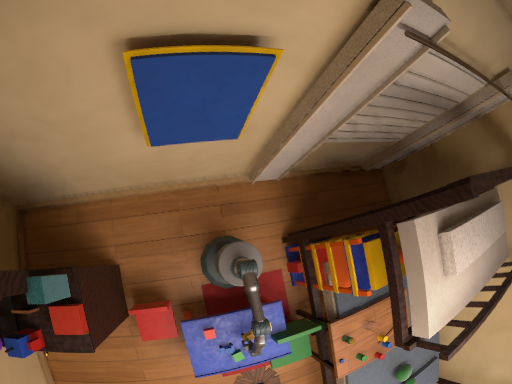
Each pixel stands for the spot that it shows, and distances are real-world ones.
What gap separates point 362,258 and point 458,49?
5.240 feet

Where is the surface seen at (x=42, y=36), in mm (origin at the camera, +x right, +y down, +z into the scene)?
(-752, -548, 513)

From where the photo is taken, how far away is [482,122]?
1785mm

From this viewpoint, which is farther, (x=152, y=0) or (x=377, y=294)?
(x=377, y=294)

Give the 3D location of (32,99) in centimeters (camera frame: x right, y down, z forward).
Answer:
(-105.0, -43.4, 76.6)

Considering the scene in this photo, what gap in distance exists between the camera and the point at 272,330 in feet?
6.460

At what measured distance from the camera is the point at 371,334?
6.252ft

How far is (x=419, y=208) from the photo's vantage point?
1.015 metres

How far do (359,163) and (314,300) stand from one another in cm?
195.1

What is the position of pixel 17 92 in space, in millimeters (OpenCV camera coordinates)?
(-1076, -449, 678)

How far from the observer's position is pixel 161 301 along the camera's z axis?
6.655 ft

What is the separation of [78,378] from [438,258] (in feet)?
11.623

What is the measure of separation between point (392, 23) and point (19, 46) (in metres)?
1.349

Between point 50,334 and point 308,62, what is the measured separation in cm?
220.7

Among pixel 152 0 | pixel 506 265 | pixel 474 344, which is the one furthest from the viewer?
pixel 474 344

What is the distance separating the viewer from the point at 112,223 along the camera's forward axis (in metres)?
2.302

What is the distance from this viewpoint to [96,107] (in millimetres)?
1020

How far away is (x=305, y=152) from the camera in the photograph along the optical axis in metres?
1.939

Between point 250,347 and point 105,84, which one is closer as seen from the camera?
point 105,84

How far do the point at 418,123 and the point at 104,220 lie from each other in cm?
326.5

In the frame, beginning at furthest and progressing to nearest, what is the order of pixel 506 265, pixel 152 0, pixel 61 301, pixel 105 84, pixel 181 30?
pixel 506 265
pixel 61 301
pixel 105 84
pixel 181 30
pixel 152 0

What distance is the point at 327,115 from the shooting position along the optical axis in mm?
1359

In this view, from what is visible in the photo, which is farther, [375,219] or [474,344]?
[474,344]
